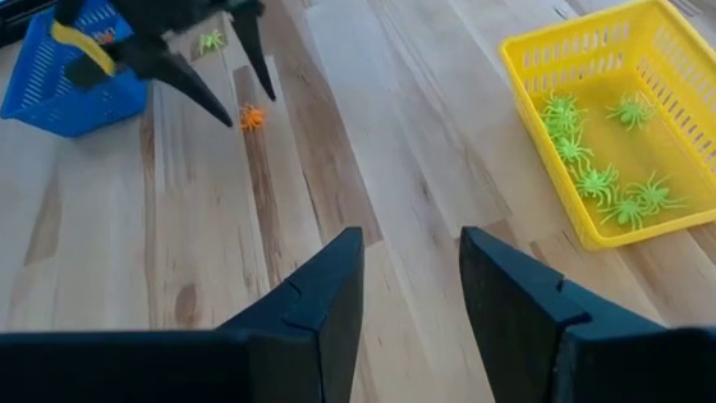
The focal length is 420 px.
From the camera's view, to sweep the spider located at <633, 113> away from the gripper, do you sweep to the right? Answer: yes
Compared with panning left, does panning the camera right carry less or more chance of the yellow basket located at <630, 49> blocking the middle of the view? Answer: more
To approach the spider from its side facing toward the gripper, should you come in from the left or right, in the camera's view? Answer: left
